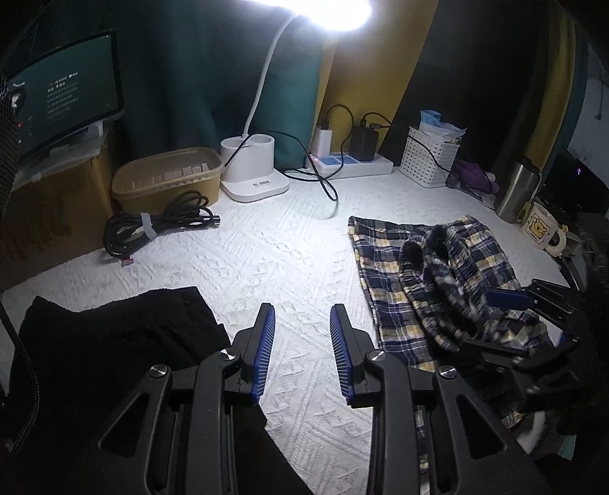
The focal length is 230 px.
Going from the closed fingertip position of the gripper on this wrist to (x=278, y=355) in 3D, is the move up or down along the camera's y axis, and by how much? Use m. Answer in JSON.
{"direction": "down", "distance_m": 0.050}

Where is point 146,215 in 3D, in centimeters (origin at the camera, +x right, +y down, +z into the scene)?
(-18.6, -4.3, 23.3)

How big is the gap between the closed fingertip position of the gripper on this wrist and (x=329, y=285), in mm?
113

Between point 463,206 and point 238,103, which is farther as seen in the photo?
point 463,206

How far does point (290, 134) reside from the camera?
14.05 inches

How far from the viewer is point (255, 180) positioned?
35.9cm

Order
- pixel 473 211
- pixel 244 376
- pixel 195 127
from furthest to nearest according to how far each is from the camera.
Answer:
1. pixel 473 211
2. pixel 195 127
3. pixel 244 376

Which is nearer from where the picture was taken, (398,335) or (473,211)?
(398,335)

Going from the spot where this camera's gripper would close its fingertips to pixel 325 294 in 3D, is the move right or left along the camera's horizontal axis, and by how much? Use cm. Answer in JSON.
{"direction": "right", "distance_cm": 2.3}

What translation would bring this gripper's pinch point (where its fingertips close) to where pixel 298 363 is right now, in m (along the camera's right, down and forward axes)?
(-0.003, 0.056, 0.046)

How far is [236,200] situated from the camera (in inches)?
13.08

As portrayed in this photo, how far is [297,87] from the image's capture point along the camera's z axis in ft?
0.90

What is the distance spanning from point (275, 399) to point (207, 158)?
12.42 inches

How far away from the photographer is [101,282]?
188mm

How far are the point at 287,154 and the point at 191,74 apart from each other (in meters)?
0.22

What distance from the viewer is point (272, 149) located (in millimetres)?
357

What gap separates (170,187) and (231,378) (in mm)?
260

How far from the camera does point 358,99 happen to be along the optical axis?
1.219 feet

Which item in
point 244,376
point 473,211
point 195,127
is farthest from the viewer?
point 473,211

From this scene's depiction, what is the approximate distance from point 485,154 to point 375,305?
0.80 metres

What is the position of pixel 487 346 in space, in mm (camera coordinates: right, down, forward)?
(127, 65, 113)

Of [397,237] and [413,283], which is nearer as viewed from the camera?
[413,283]

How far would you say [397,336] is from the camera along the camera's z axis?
195 millimetres

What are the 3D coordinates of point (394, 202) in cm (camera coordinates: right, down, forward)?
(16.5, -8.8, 38.6)

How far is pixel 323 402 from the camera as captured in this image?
154mm

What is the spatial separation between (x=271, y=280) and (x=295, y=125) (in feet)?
0.85

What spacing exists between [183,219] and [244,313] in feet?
0.49
